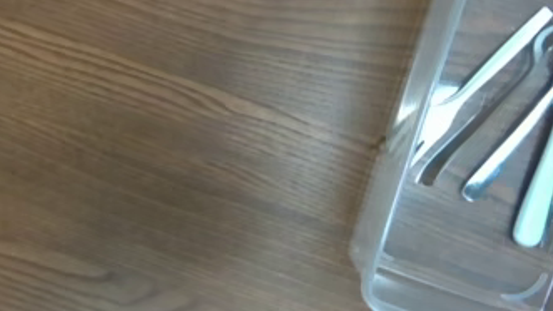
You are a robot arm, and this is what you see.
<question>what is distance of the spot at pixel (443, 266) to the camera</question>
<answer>439 millimeters</answer>
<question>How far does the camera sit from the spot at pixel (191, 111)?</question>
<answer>418 millimeters</answer>
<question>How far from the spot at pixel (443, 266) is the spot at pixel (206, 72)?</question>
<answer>239 millimeters</answer>
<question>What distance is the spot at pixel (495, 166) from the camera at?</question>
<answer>439 millimeters</answer>
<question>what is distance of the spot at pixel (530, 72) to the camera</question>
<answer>438 millimeters</answer>
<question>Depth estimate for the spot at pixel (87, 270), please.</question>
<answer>417 millimeters</answer>
